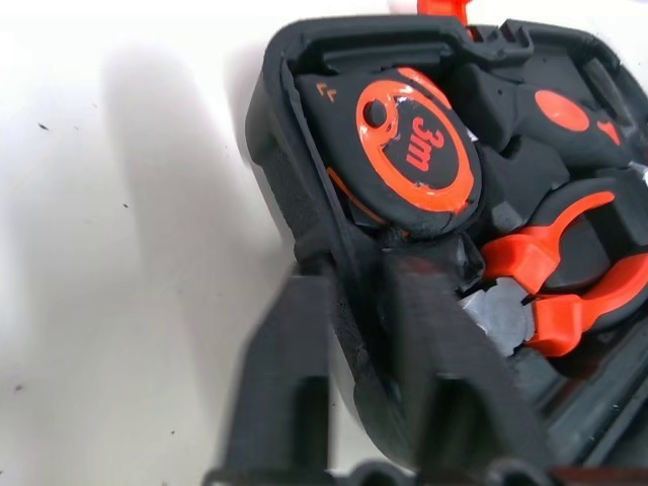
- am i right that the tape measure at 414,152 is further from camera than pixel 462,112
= No.
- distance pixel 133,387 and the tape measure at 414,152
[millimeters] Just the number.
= 94
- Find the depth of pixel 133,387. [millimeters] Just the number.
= 89
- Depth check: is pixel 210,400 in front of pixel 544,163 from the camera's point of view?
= Yes.
